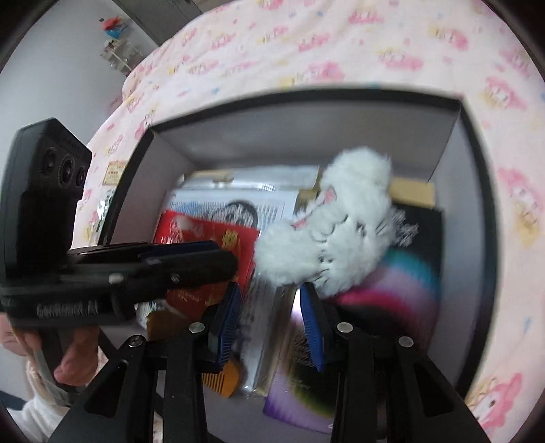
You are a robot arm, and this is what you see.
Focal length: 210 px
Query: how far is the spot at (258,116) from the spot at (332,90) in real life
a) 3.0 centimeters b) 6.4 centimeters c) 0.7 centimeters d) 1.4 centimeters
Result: b
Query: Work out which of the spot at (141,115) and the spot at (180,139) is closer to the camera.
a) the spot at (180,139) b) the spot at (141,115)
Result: a
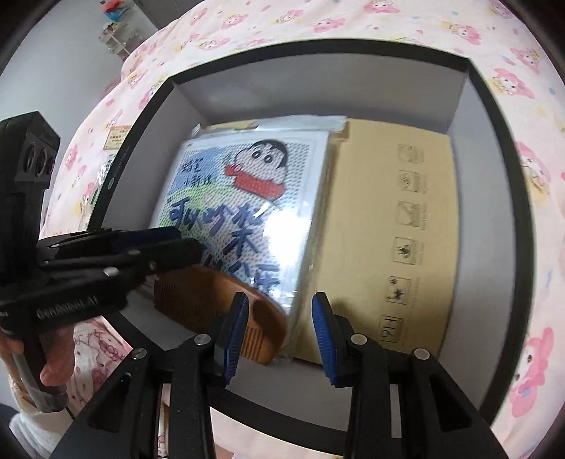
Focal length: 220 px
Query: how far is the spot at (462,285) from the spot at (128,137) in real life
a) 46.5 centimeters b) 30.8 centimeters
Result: b
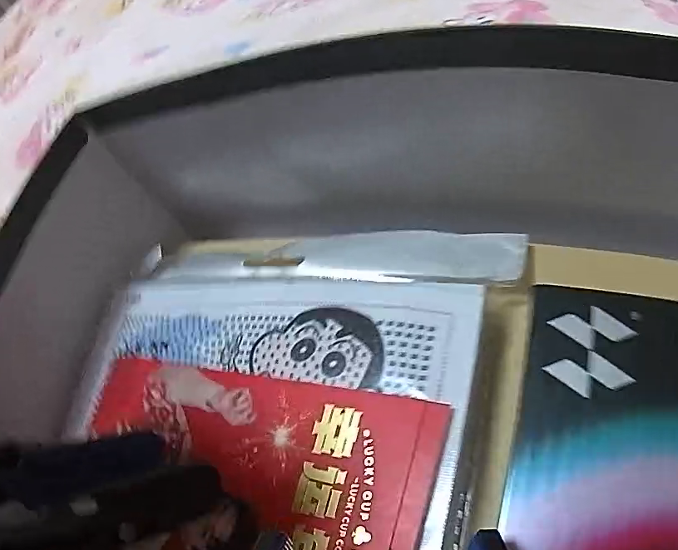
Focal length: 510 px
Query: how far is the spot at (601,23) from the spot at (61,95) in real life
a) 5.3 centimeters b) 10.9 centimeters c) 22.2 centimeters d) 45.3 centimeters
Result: d
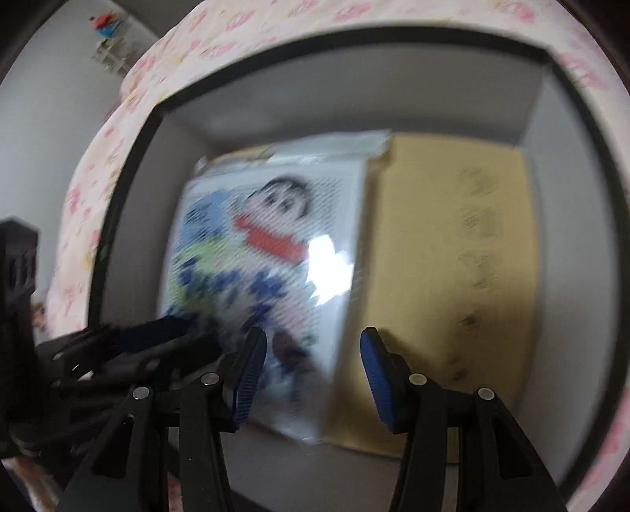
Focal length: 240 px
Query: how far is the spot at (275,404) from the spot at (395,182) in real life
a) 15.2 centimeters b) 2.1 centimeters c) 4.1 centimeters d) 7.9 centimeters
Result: a
